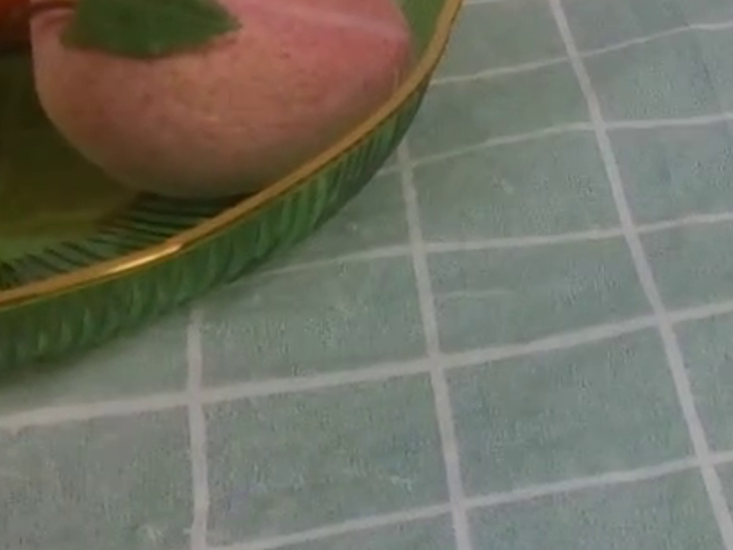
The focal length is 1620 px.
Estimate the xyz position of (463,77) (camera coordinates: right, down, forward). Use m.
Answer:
(0.026, -0.052, 0.439)

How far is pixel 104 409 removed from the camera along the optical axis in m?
0.353

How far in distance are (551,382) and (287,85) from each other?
3.43 inches

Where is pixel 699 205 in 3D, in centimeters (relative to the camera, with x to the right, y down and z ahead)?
(7.7, -1.7, 37.8)

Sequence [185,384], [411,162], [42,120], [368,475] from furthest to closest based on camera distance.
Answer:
[42,120]
[411,162]
[185,384]
[368,475]

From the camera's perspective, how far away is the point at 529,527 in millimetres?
305

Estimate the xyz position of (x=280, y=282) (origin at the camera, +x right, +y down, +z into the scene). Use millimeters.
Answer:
(-19, 2, 377)

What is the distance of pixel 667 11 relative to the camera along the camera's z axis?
1.488 feet

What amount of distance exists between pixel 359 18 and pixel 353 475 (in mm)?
108

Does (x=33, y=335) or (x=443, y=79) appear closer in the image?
(x=33, y=335)

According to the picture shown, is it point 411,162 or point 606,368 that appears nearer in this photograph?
point 606,368

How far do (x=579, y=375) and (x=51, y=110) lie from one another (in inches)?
5.24

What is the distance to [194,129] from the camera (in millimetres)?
367

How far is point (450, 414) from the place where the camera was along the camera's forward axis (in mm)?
334

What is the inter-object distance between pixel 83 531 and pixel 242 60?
0.343 ft

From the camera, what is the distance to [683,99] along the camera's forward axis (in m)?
0.416

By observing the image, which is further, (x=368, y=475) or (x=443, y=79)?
(x=443, y=79)

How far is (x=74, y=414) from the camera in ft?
1.160

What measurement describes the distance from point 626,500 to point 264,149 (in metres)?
0.119

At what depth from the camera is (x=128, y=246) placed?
0.401 metres

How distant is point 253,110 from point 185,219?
49 millimetres

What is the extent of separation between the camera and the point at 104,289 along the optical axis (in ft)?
1.095

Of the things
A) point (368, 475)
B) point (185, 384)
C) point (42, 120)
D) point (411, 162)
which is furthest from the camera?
point (42, 120)
